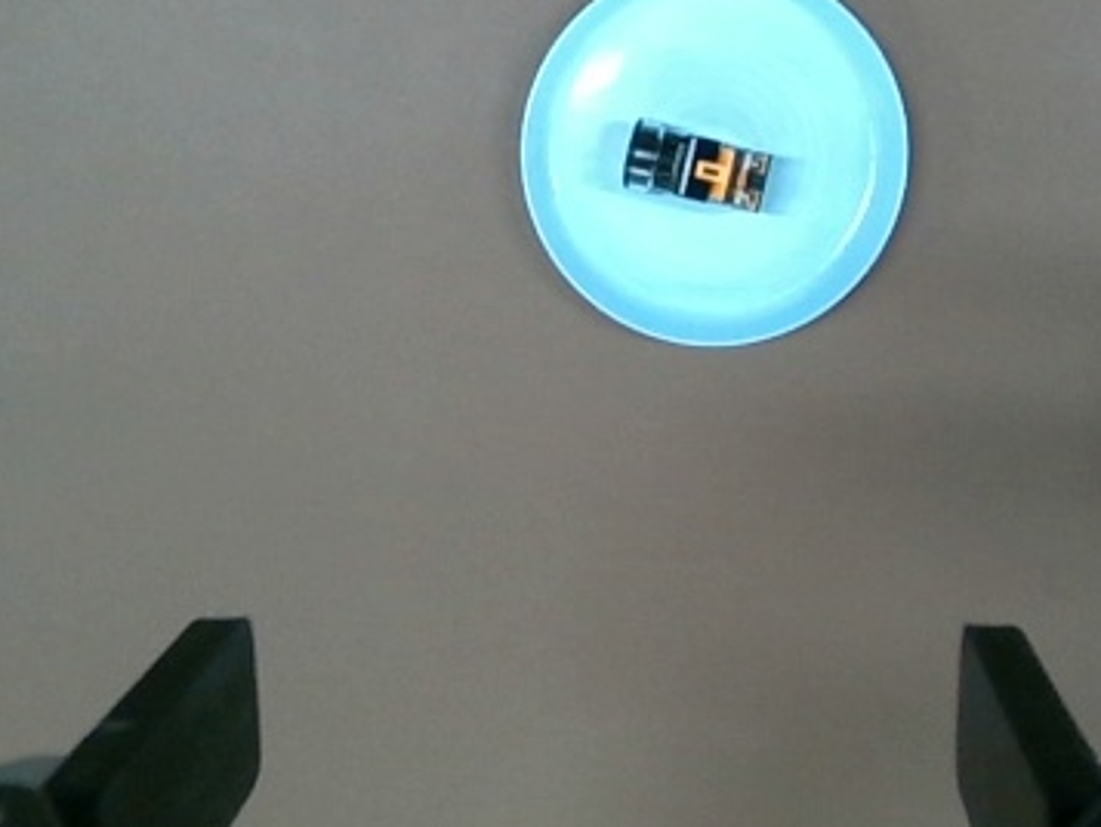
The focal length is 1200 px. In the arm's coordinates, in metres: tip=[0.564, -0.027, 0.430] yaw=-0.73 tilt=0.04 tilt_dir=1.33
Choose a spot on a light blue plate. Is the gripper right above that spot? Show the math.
Light blue plate: at (717, 47)
Where the gripper would land: (679, 318)
Offset right in the image ≈ 0.021 m
Offset up in the image ≈ 0.132 m
Image right, in the arm's axes = (cos(yaw), sin(yaw)) = (cos(-0.73), sin(-0.73)) = (0.745, -0.667)
Image up, in the arm's axes = (-sin(yaw), cos(yaw)) = (0.667, 0.745)
Move = offset right * image right + offset up * image up = 0.021 * (0.745, -0.667) + 0.132 * (0.667, 0.745) = (0.104, 0.084) m
Goal = tip + move = (0.564, -0.027) + (0.104, 0.084) = (0.668, 0.057) m
Length of the move = sqrt(0.104^2 + 0.084^2) = 0.134 m
Lined up (within 0.02 m)? 0.134 >= 0.02, so no
